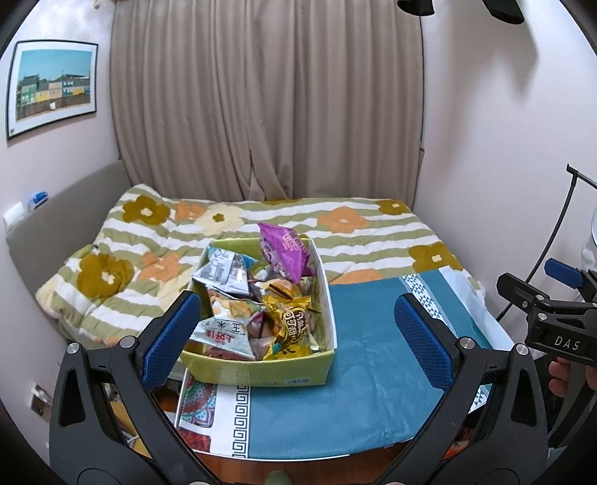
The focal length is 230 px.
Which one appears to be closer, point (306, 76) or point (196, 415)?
point (196, 415)

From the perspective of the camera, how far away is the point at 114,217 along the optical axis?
40.19 inches

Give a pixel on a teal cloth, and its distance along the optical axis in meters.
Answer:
(373, 335), 0.464 meters

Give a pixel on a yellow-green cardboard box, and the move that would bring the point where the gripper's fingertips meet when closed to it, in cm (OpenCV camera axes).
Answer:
(261, 368), offset (-5.8, 17.8, 17.6)

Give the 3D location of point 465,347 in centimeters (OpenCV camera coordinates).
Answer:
(6.6, 4.6, 6.4)

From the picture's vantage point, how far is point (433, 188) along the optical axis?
4.365 ft

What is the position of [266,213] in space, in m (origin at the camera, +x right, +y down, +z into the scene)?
(-0.199, -0.108, 1.410)

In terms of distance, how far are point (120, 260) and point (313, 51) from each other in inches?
60.90

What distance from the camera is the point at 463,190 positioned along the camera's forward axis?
3.269 feet

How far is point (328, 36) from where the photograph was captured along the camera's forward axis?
1.00 meters

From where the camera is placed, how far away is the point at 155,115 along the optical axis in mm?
1201

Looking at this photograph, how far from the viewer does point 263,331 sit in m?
0.39

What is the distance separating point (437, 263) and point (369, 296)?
23.95 inches

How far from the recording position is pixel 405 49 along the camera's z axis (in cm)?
101.1

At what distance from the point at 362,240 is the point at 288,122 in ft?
2.73

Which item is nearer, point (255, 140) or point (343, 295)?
point (343, 295)

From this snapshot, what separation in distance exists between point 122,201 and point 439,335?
1.59 meters

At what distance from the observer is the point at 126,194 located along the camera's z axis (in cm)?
118.7

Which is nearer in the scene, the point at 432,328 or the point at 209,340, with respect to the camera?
the point at 432,328

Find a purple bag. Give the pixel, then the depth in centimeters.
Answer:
(284, 253), 45.6 centimeters
